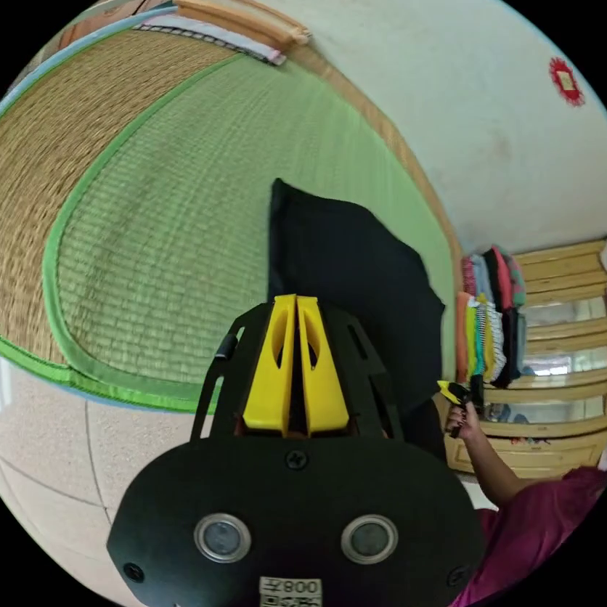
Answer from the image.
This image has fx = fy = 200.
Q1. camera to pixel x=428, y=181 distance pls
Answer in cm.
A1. 86.9

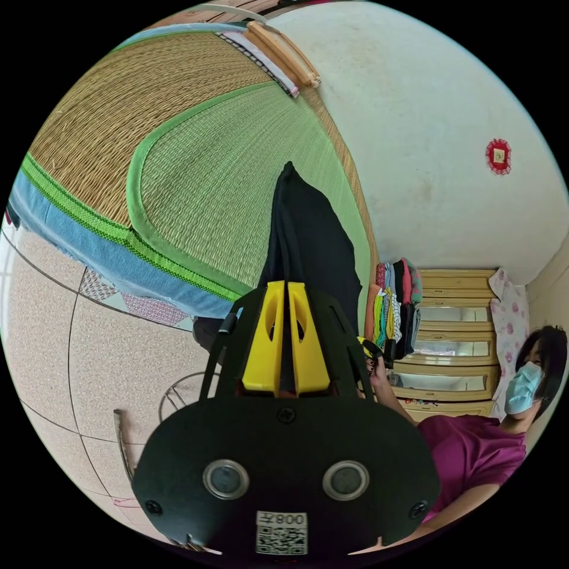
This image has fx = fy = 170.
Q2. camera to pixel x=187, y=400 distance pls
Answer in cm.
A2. 64.1

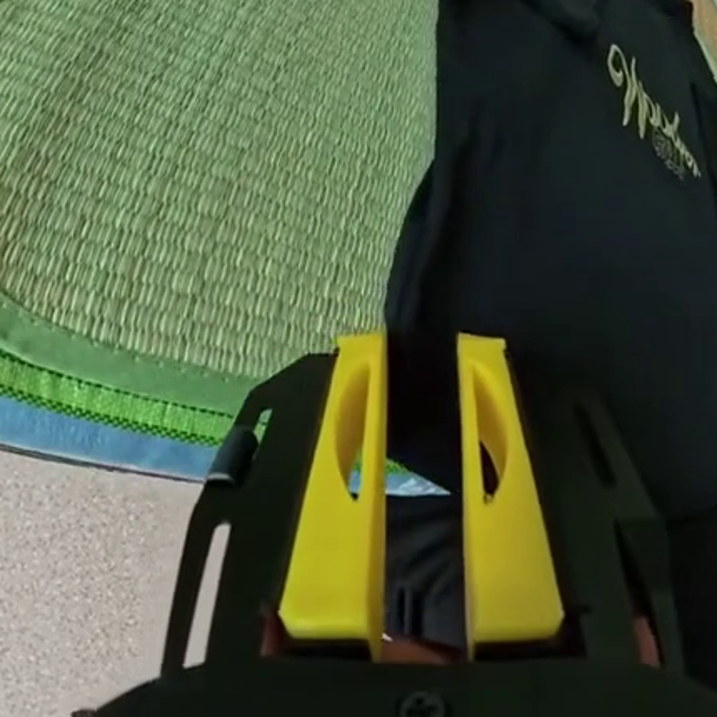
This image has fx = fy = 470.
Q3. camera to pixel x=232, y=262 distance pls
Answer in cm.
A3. 18.0

